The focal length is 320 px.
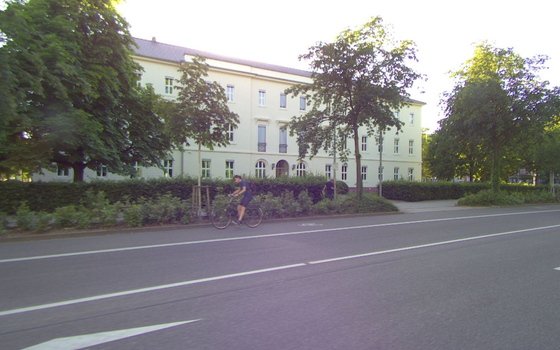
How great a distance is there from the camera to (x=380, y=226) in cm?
1038

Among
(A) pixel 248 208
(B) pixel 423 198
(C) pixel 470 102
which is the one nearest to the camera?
(A) pixel 248 208

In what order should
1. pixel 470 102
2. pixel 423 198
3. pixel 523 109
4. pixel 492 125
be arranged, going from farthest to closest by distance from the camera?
pixel 423 198, pixel 492 125, pixel 470 102, pixel 523 109

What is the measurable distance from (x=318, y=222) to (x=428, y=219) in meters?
4.42

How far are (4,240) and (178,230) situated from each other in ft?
14.1

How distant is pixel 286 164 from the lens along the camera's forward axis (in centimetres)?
3956

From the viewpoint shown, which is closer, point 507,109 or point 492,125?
point 507,109

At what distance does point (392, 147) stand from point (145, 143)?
36964mm

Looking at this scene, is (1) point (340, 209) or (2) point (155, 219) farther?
(1) point (340, 209)

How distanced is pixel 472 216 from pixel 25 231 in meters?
15.9

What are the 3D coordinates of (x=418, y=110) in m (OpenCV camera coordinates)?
(21.35, -9.57, 50.26)

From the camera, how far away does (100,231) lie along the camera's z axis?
9.65 meters

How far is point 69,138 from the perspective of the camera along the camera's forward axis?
14.5 metres

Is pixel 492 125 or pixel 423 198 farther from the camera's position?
pixel 423 198

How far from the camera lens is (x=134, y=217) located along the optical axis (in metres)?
10.6

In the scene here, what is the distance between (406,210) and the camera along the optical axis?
1749 centimetres

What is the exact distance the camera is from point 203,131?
42.5 ft

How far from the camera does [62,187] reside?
1424cm

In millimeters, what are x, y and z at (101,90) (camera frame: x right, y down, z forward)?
(-9506, -4309, 16993)

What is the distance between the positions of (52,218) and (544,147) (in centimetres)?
3653

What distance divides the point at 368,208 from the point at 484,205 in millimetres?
9296

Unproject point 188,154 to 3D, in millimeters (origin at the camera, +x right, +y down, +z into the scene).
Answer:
(-9479, -1979, 33257)

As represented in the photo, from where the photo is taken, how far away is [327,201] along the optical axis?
53.8 ft
